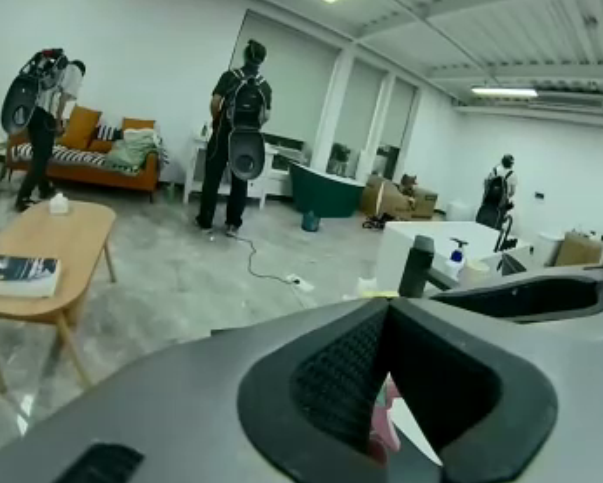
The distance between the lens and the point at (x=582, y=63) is 56.2 in.
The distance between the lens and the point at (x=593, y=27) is 34.3 in.
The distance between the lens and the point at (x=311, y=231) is 117.4 in.
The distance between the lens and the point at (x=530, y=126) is 123.2 in.
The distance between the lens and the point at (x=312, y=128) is 149.4 in.
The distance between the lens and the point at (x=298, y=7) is 102.9 in.
